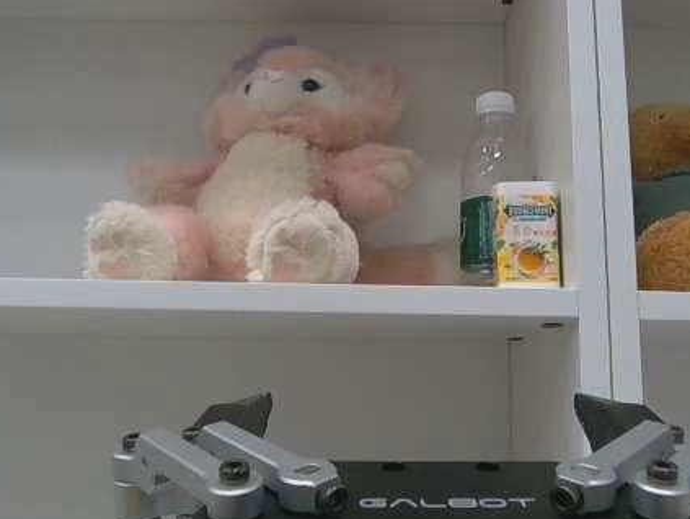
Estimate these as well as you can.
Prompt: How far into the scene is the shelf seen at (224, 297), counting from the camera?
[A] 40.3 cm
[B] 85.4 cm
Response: A

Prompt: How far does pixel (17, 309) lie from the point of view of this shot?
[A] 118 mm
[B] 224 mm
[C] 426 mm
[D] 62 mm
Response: C

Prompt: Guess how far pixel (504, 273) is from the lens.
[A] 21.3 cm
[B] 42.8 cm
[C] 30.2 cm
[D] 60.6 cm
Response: B

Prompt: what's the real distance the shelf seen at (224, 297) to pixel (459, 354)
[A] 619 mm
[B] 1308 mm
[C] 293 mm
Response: C

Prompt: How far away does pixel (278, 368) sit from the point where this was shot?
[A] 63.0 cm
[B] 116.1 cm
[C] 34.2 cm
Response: A

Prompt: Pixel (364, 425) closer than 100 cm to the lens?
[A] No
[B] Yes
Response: B

